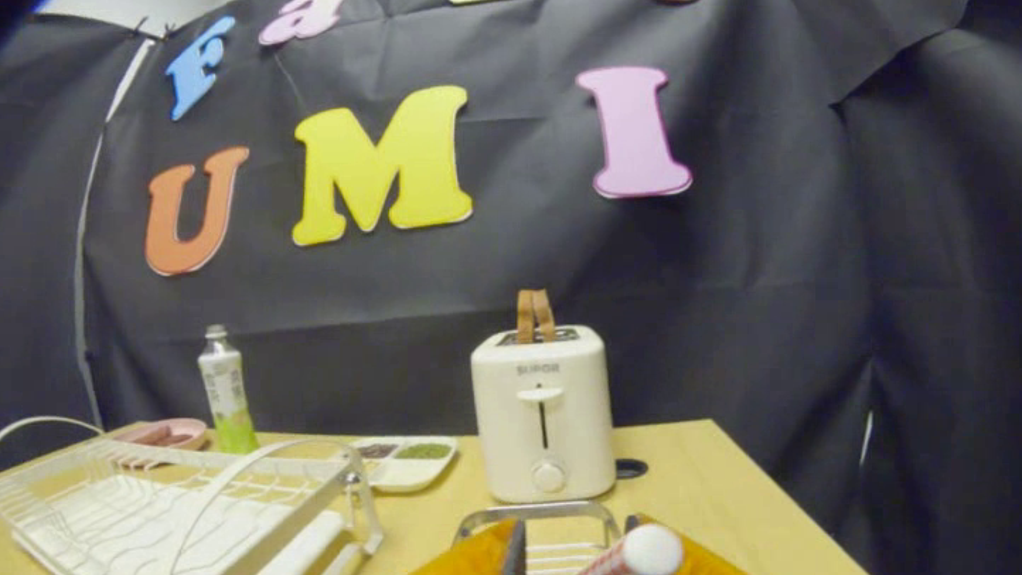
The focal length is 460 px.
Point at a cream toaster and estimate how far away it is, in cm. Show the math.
Pixel: (538, 378)
Edge pixels: (477, 421), (610, 408)
Apparent span = sqrt((610 - 477)**2 + (421 - 408)**2) = 134 px
Physical span ~ 11.5 cm
Distance from the camera = focal length * physical span / apparent span = 460 * 11.5 / 134 = 39.5 cm
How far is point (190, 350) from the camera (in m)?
0.672
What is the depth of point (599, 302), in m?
0.730
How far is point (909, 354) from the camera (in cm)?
61.0
